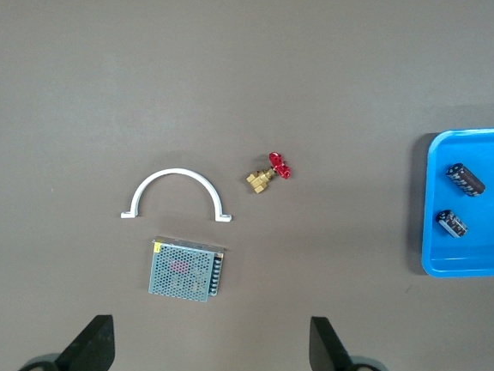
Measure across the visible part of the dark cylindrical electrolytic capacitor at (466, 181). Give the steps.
Actual size ≈ 6.9 cm
Edge pixels: (451, 166), (480, 194)
Size in pixels = √((480 − 451)² + (194 − 166)²) = 40 px
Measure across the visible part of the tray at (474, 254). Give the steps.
Actual size ≈ 26.3 cm
Edge pixels: (463, 130), (463, 276)
Size in pixels = 276 − 130 = 146 px
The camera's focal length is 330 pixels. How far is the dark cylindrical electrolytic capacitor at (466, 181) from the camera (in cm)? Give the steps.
Depth = focal length × actual size ÷ size in pixels = 330 × 6.9 ÷ 40 = 56.9 cm
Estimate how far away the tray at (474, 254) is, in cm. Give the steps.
Depth = focal length × actual size ÷ size in pixels = 330 × 26.3 ÷ 146 = 59.4 cm
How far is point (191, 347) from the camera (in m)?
0.670
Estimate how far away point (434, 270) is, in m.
0.600
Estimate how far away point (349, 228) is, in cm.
62.0
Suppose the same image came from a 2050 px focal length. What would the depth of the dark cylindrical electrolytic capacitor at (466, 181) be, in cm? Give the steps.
Depth = focal length × actual size ÷ size in pixels = 2050 × 6.9 ÷ 40 = 353.6 cm
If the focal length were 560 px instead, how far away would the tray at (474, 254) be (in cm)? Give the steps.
Depth = focal length × actual size ÷ size in pixels = 560 × 26.3 ÷ 146 = 100.9 cm
